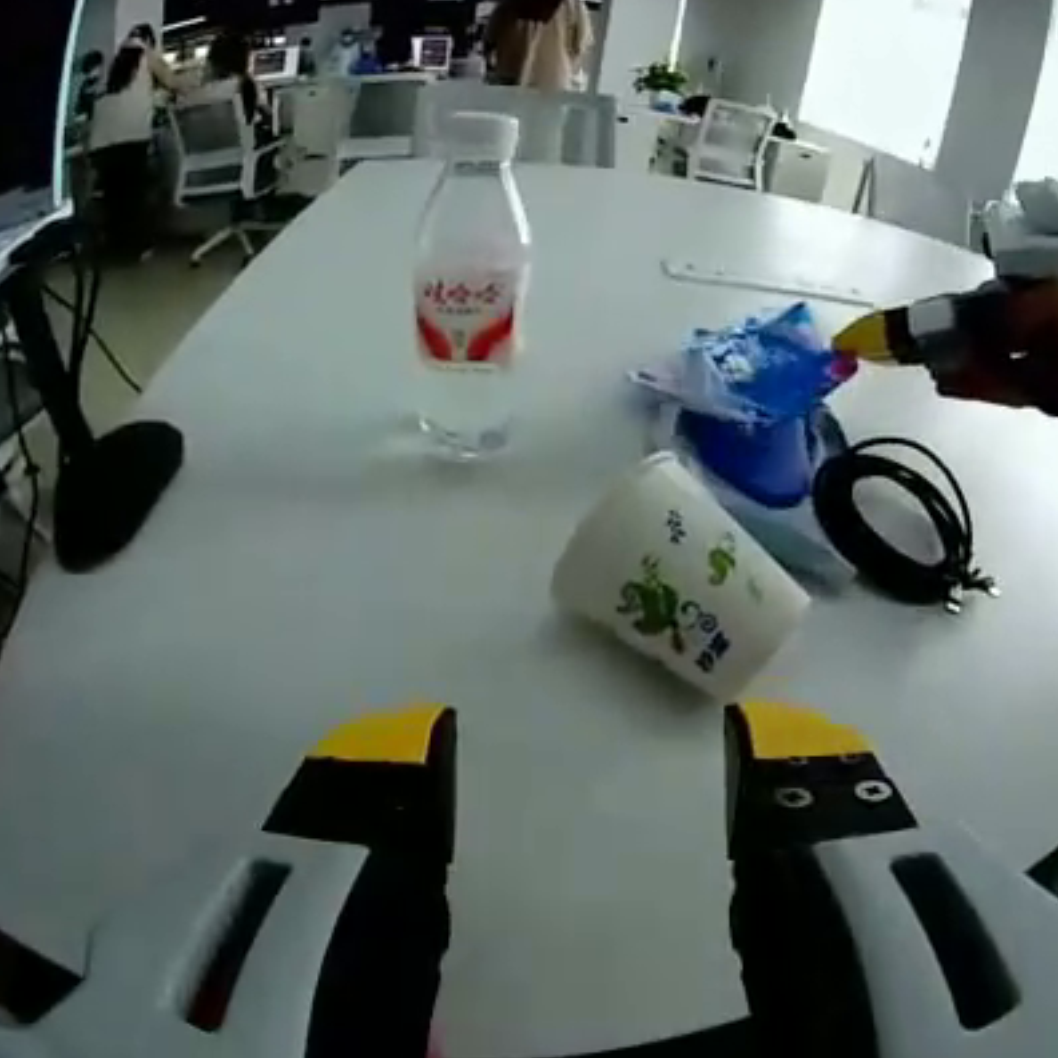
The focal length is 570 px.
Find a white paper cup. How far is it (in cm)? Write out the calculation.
Pixel: (661, 567)
Opposite edges: (593, 507), (757, 671)
Size in the image = √((757 - 593)² + (671 - 507)²) = 232 px
True size ≈ 8.1 cm
Distance from the camera = focal length × true size / size in the image = 570 × 8.1 / 232 = 19.9 cm
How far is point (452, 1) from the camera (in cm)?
233.2
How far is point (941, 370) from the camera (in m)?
0.287
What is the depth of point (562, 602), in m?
0.235
